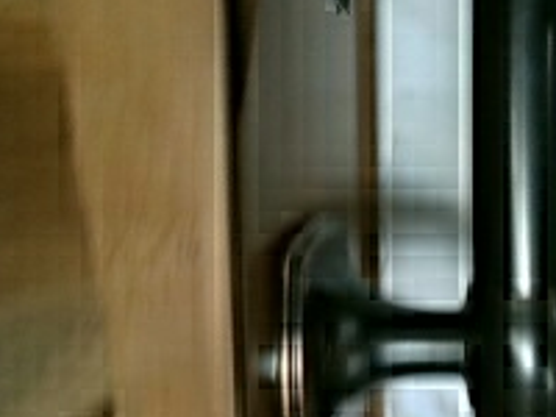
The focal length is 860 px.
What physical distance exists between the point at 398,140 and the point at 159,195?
0.13 meters

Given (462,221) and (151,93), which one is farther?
(462,221)

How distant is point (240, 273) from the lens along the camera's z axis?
15.3cm

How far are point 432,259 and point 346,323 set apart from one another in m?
0.08

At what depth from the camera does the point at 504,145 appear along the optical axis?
0.571ft

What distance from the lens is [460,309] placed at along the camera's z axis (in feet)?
0.61

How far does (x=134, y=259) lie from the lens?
0.497 feet

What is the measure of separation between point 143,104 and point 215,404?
5.3 cm

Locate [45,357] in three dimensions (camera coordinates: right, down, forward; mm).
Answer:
(-35, 23, 140)

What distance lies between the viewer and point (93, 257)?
0.15 meters

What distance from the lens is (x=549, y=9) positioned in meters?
0.17

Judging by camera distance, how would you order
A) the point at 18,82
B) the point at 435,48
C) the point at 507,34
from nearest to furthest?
the point at 18,82 → the point at 507,34 → the point at 435,48

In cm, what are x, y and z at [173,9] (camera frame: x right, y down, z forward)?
(-1.7, -3.3, 14.3)

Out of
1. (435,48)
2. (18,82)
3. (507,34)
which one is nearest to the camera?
(18,82)

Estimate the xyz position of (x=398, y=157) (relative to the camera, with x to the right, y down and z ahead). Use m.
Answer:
(0.037, -0.016, 0.260)

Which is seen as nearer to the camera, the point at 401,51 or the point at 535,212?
the point at 535,212

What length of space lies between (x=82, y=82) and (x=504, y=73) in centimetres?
8.3

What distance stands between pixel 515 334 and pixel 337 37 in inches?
3.42

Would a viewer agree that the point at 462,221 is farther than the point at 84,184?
Yes

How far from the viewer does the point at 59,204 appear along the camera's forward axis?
0.479ft

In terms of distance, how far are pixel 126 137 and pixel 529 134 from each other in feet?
0.26

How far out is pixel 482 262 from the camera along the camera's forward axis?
0.18 meters

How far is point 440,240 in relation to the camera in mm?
260
